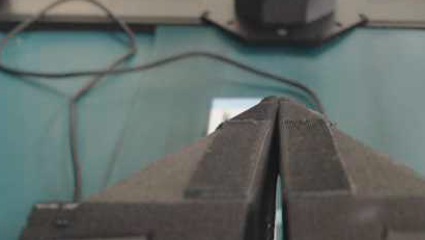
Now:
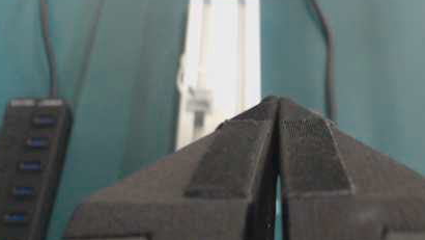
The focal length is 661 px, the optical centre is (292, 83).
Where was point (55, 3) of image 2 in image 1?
[83, 121]
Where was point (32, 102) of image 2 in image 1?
[57, 205]
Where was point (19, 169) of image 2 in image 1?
on the gripper
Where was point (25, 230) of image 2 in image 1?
on the gripper
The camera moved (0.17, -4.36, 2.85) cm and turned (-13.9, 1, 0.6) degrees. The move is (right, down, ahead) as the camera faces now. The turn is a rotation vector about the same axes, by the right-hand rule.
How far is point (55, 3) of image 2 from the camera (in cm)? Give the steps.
In image 1: (83, 121)
Lens distortion: small
With the camera's turn undone = (83, 121) rotated by (13.9, -1, -0.6) degrees = (66, -39)
Shift in y = -39 - 3 = -42 px
Pixels from centre = -39 - 83 = -122 px
Depth = (focal length * move down - pixels from centre * move ahead) / shift = (661 * (-4.36) - (-122) * 2.85) / (-42) = (-2881.96 - (-347.7)) / (-42) = -2534.26 / (-42) = 60.3 cm
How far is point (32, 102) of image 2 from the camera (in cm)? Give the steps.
In image 1: (57, 205)
Lens distortion: small
With the camera's turn undone = (57, 205) rotated by (13.9, -1, -0.6) degrees = (48, 46)
Shift in y = 46 - 102 = -56 px
Pixels from centre = 46 - 83 = -37 px
Depth = (focal length * move down - pixels from centre * move ahead) / shift = (661 * (-4.36) - (-37) * 2.85) / (-56) = (-2881.96 - (-105.45)) / (-56) = -2776.51 / (-56) = 49.6 cm
